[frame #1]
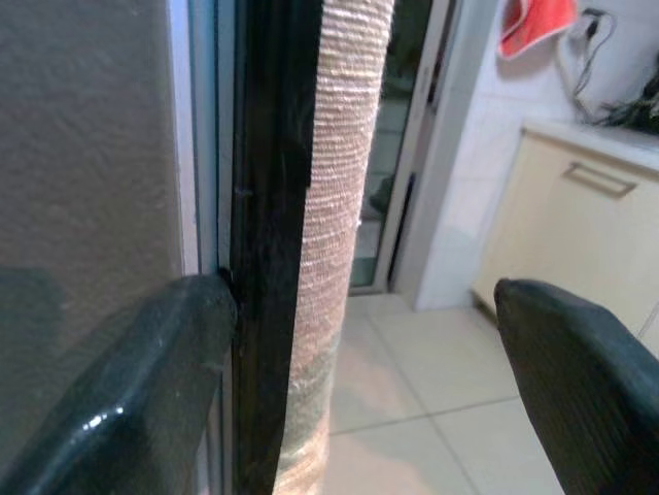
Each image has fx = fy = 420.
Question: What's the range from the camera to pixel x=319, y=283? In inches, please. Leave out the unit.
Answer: 4.0

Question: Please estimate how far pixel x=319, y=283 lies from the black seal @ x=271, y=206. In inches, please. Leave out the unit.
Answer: 1.0

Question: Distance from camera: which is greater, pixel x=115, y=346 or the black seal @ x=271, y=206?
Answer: black seal @ x=271, y=206

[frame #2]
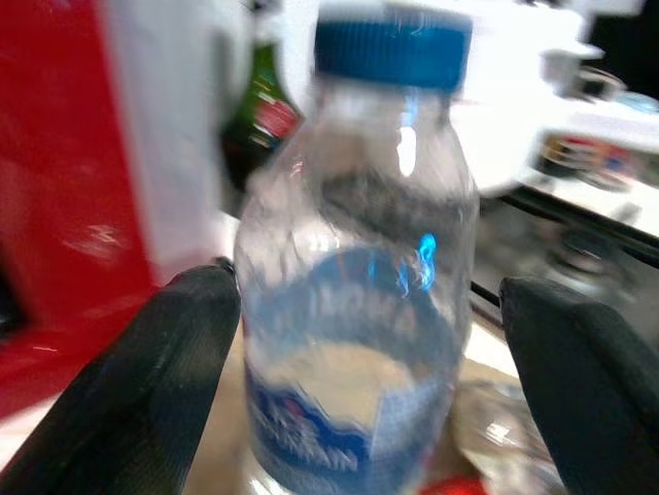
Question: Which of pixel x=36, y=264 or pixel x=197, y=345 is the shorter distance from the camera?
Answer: pixel x=197, y=345

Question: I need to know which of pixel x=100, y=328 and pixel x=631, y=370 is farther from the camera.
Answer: pixel x=100, y=328

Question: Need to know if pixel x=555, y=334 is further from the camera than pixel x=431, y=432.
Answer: Nope

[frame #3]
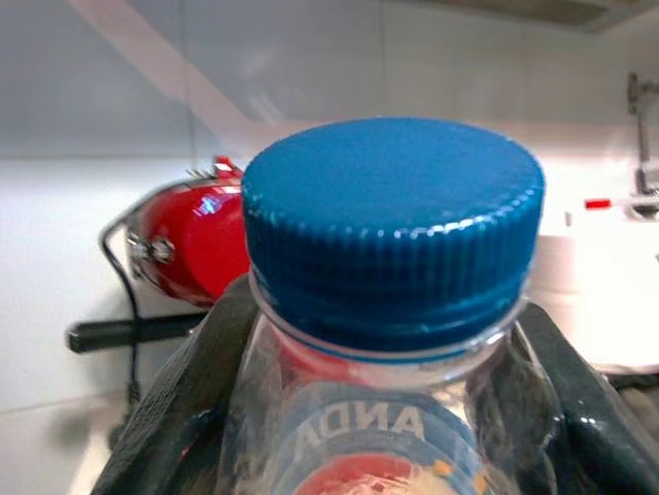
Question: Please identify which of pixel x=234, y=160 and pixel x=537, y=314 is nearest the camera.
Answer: pixel x=537, y=314

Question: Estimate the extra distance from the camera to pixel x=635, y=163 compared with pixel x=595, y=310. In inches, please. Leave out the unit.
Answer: 15.9

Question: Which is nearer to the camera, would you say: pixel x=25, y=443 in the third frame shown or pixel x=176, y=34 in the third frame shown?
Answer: pixel x=25, y=443 in the third frame shown

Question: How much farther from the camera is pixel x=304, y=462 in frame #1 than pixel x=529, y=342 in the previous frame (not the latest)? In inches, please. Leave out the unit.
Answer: 2.1

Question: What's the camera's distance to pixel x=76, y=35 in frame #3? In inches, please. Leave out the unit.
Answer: 18.9

